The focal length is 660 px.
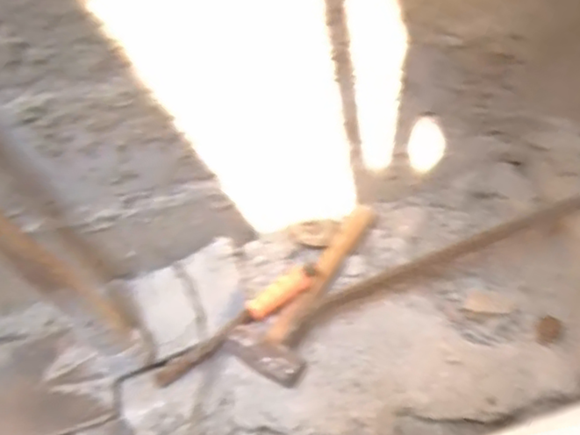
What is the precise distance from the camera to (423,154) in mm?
1004

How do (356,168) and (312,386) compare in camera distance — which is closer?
(312,386)

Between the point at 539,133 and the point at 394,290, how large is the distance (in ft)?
1.145

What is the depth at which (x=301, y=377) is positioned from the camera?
2.835 ft

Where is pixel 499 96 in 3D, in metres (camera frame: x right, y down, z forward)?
(0.308, -0.177, 0.966)

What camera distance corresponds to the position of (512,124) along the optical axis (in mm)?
1012

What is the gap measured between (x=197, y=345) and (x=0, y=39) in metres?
0.471

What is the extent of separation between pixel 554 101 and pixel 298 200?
0.620 meters

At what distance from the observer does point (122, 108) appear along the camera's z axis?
2.632 feet

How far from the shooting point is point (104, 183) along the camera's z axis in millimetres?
884

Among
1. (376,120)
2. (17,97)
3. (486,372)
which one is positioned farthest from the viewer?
(376,120)

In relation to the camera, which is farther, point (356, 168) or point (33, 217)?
point (356, 168)

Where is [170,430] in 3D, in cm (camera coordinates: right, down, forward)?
(-16.5, 29.4, 91.3)

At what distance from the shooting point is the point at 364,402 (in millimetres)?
854

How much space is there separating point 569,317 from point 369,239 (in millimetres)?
312

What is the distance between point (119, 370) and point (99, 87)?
0.393 metres

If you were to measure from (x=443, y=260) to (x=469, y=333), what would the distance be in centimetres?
10.7

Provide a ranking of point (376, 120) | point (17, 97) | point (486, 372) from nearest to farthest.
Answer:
point (17, 97)
point (486, 372)
point (376, 120)

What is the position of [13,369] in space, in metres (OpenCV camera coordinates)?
(-0.385, 0.212, 0.924)

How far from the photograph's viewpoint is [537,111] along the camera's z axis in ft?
3.292

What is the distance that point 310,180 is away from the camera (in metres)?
1.445

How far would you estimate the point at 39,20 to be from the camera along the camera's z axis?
2.300 ft
